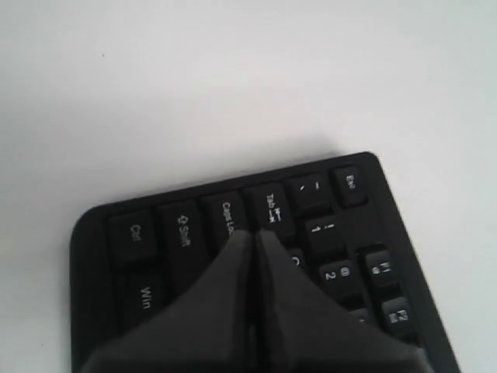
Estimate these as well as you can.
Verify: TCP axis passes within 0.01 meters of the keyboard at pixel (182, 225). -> no
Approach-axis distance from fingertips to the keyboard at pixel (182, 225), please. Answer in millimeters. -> Roughly 38 millimeters.
